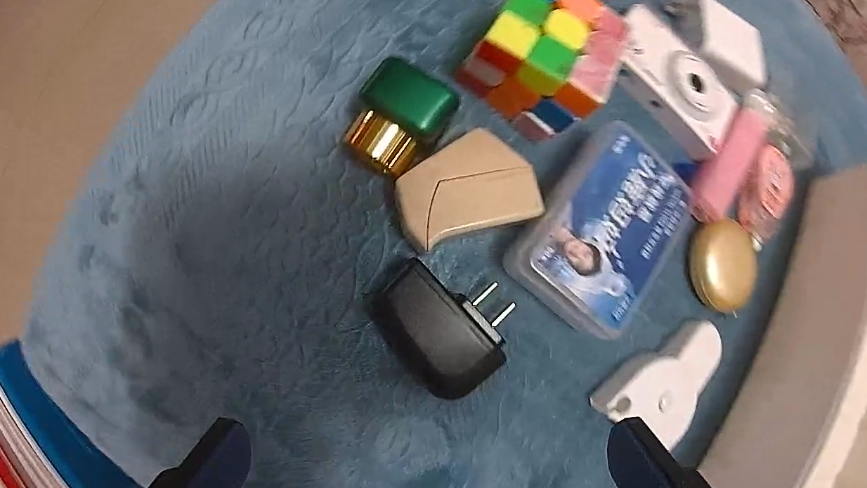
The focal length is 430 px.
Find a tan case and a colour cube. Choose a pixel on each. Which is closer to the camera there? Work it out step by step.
Tan case: at (471, 197), depth ≈ 19.6 cm
Colour cube: at (541, 50), depth ≈ 16.8 cm
Compare the depths: 16.8 < 19.6
Closer to the camera: colour cube
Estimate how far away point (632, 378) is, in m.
0.220
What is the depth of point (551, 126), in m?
0.204
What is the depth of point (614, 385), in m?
0.227
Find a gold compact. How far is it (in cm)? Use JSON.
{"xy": [724, 264], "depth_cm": 22.5}
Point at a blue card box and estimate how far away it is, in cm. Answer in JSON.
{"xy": [608, 229], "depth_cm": 19.7}
